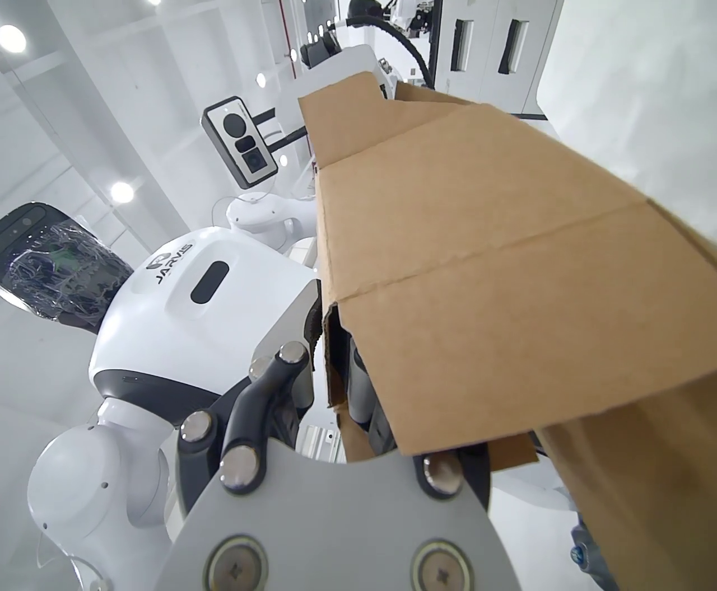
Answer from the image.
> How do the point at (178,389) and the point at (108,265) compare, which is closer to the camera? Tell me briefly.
That would be the point at (178,389).
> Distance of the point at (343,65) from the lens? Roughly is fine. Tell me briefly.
That's 6 inches.
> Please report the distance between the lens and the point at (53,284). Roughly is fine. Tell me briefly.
15 inches.
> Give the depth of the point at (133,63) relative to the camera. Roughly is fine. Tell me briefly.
Close to 128 inches.
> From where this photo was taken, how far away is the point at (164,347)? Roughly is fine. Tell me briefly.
I'd say 12 inches.
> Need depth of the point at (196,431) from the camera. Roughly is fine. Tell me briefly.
About 3 inches from the camera.
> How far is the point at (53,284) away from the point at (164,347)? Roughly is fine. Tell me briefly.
Somewhere around 10 inches.
